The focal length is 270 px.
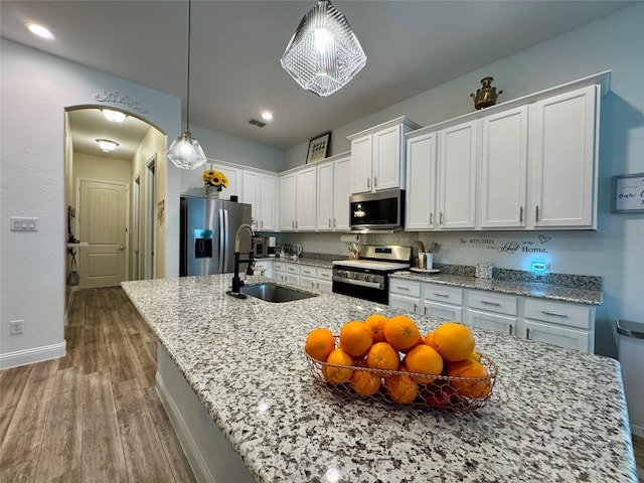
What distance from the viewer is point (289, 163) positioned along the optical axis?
5.16m

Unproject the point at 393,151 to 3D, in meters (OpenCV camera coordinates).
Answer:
(0.79, -0.99, 2.96)

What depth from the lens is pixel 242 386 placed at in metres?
0.64

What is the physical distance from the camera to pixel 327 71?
1.26 metres

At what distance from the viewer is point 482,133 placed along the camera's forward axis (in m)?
2.39

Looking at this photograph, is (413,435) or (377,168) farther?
(377,168)

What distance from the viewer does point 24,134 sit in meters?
2.46

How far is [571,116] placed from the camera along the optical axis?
6.40 feet

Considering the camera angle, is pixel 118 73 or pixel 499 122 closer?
pixel 499 122

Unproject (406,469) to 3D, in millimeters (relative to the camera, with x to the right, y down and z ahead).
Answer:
(130, 353, 419)

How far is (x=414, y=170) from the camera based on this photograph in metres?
2.85

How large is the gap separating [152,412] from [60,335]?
162 centimetres

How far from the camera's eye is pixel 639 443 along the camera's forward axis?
5.59 feet

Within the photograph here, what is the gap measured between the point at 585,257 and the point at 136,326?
489cm

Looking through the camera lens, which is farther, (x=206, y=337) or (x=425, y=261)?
(x=425, y=261)

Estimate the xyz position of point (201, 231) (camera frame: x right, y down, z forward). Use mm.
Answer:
(-1560, -124, 3506)

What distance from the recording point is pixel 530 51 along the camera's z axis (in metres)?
2.38

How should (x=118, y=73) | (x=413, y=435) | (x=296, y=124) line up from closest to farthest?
(x=413, y=435) → (x=118, y=73) → (x=296, y=124)

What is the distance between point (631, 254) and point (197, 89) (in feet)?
13.9

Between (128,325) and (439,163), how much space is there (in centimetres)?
435

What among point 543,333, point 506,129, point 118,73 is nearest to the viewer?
point 543,333

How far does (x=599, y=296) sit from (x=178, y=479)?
279 cm

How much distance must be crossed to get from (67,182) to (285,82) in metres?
3.13
